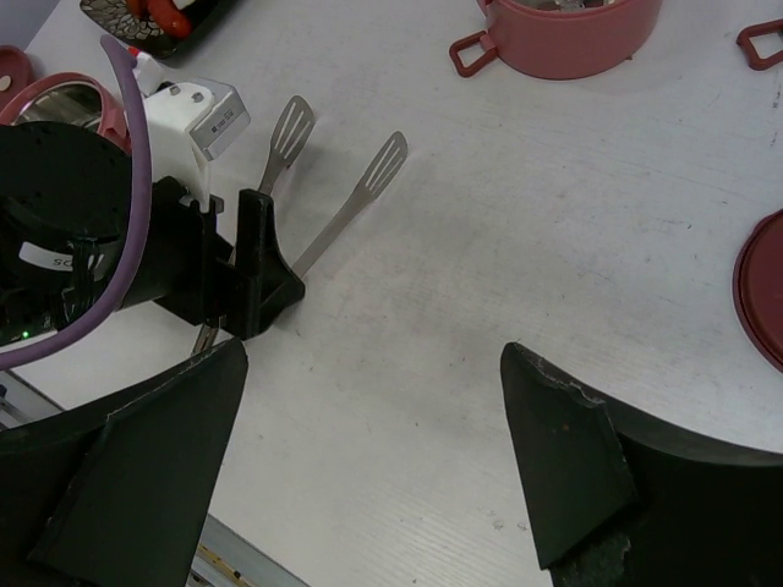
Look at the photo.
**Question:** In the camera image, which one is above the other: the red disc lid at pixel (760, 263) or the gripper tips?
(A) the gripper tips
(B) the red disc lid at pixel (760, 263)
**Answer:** B

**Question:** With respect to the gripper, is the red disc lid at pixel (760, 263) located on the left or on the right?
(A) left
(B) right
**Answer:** B

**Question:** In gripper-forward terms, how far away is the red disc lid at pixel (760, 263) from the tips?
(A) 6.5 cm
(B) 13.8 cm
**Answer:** B

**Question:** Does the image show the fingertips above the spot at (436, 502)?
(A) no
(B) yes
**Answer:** B

